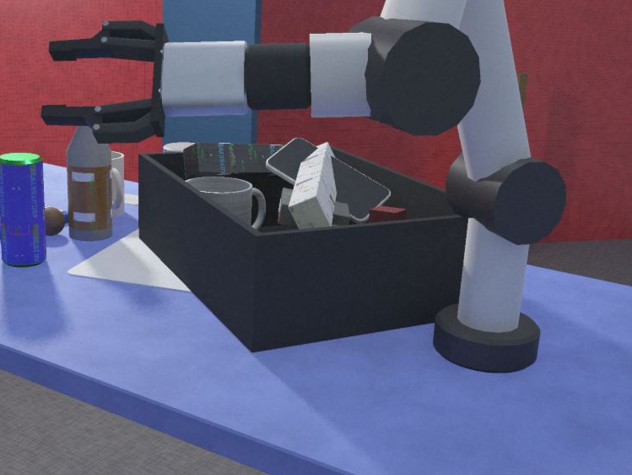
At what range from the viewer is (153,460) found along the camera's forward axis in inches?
83.69

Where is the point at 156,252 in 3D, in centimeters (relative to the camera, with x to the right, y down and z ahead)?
(-20.9, 1.9, 105.9)

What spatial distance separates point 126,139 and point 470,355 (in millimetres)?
395

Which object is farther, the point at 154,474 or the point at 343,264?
the point at 154,474

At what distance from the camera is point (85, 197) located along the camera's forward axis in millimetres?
1091

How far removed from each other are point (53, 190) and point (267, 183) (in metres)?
0.41

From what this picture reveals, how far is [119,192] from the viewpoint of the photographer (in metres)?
1.18

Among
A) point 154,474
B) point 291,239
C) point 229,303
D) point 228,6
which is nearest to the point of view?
point 291,239

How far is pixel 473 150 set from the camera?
0.75m

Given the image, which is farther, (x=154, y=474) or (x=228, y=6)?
(x=228, y=6)

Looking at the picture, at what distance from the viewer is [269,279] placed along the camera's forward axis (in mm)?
781

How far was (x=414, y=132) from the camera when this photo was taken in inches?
22.67

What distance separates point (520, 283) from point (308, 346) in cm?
22.0

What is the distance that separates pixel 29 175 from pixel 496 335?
1.880 feet

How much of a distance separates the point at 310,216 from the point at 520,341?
0.919 ft

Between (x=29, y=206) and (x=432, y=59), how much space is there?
59.8 cm

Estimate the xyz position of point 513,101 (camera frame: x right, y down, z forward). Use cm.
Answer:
(17.7, -12.2, 72.5)

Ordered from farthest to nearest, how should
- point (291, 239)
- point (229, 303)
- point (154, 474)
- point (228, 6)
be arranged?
point (228, 6)
point (154, 474)
point (229, 303)
point (291, 239)

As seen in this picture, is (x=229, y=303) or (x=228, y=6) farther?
(x=228, y=6)

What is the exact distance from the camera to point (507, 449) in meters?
0.66

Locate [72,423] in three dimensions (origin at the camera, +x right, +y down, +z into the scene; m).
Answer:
(-0.684, 0.524, 2.275)

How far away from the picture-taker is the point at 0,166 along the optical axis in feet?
3.15

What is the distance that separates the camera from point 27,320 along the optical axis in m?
0.84
